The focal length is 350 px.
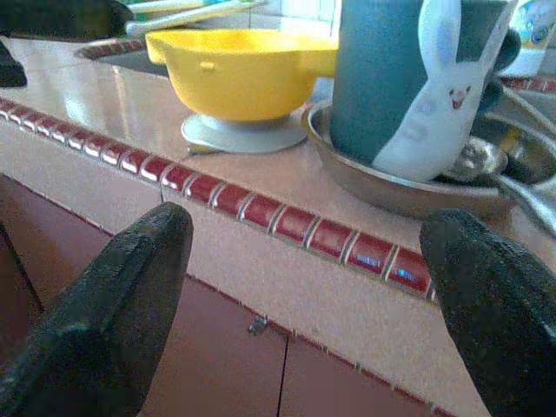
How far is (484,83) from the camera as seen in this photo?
0.161 m

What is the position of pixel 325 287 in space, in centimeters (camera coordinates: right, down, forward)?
(2.4, 4.2, 17.4)

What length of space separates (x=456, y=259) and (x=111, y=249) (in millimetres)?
76

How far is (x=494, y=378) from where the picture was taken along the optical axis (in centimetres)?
6.8

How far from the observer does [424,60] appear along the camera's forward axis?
0.149 metres

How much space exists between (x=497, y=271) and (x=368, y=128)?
0.122 meters

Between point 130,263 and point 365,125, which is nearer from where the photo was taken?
point 130,263

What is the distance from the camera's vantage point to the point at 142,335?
2.53 inches

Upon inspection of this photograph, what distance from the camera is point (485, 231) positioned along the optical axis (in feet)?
0.261

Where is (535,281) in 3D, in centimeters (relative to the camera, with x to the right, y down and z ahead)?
(4.6, 1.4, 6.3)

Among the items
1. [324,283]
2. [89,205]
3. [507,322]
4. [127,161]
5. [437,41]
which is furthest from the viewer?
[89,205]

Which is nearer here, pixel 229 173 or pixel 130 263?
pixel 130 263

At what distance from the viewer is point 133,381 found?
63 millimetres

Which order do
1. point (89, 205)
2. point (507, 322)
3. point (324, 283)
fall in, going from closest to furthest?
1. point (507, 322)
2. point (324, 283)
3. point (89, 205)

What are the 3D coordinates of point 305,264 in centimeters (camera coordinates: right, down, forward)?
(1.4, 3.0, 17.4)

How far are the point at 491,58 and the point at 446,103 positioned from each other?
0.026 metres

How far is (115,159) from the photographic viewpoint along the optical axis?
0.759 feet

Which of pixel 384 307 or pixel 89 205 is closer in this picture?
pixel 384 307

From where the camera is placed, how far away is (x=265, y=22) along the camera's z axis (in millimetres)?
733

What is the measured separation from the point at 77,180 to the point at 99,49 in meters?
0.362

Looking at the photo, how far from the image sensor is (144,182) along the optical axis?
0.218 metres

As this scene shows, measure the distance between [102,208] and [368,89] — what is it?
20.8 cm

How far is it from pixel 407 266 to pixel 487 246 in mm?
84
